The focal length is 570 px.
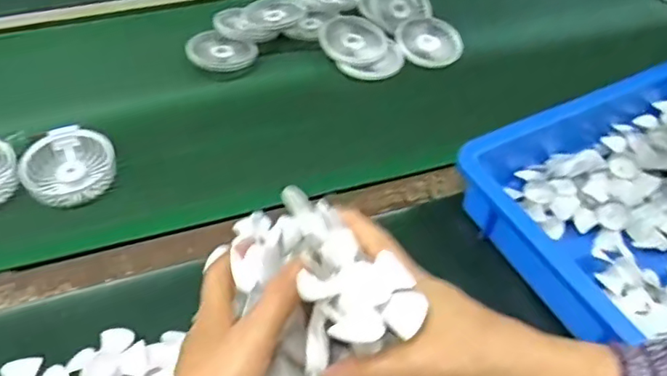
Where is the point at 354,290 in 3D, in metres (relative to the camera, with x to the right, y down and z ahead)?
(0.011, 0.057, 0.319)

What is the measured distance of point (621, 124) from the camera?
668 millimetres

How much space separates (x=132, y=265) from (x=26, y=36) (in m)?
0.45

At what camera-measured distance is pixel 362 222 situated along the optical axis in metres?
0.38

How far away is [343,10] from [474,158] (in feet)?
1.29

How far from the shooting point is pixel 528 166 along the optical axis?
0.62m

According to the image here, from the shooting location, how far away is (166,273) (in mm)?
526

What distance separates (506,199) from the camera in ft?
1.69

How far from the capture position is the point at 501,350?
0.31m

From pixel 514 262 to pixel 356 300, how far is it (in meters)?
0.29

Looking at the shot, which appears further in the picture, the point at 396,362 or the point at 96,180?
the point at 96,180

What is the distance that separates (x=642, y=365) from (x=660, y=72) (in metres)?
0.53

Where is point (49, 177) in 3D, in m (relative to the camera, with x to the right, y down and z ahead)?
(-0.300, -0.011, 0.587)

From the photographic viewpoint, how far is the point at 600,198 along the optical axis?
1.948 ft

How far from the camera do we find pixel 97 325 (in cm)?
48.8

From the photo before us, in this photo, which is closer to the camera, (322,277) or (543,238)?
(322,277)

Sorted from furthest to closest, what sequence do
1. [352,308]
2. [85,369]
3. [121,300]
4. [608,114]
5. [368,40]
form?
[368,40]
[608,114]
[121,300]
[85,369]
[352,308]

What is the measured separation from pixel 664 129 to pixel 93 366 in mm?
614

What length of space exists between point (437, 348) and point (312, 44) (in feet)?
1.83

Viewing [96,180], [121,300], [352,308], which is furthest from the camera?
[96,180]

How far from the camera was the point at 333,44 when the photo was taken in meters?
0.77

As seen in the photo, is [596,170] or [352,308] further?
[596,170]

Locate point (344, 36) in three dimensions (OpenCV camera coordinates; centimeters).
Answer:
(1.4, -20.8, 77.4)
